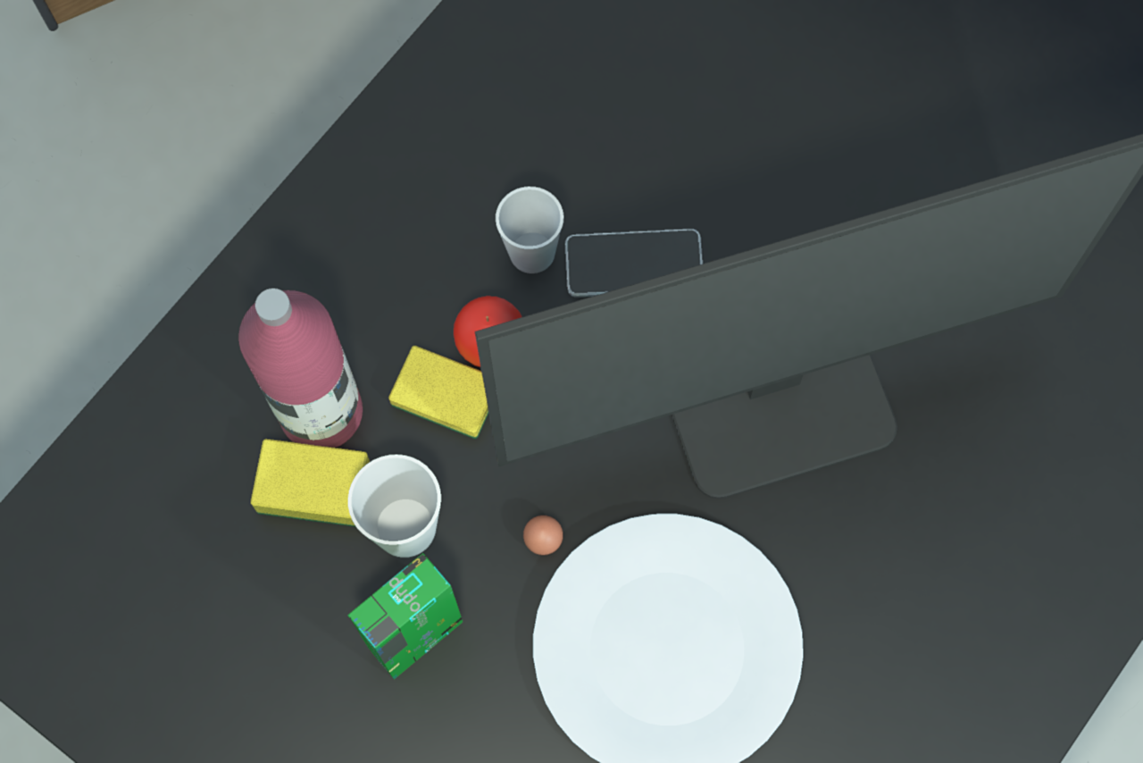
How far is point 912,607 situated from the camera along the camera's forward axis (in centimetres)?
187.6

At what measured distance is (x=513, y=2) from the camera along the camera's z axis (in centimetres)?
210.2

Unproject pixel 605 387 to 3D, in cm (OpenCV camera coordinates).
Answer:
(3.2, 0.5, 171.5)

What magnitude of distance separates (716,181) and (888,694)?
580mm

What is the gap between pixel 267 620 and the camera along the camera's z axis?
1879 mm

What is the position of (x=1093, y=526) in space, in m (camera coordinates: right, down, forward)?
(0.534, 0.148, 1.901)

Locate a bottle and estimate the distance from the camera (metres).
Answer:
(301,367), 1.709 metres

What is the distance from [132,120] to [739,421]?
1350mm

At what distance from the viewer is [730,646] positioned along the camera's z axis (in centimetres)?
186.1

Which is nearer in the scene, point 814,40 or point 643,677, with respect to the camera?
point 643,677

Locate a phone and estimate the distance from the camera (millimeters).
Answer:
[627, 258], 1991 millimeters

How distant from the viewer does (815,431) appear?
1.926 m

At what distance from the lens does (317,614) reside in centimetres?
188.0

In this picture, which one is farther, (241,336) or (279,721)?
(279,721)

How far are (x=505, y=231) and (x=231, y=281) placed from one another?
0.303 meters

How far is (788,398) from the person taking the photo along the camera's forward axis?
1.938 m

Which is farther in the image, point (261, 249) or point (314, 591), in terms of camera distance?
point (261, 249)

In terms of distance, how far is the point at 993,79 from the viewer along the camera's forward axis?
2.064 metres

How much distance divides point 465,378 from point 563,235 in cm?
20.0
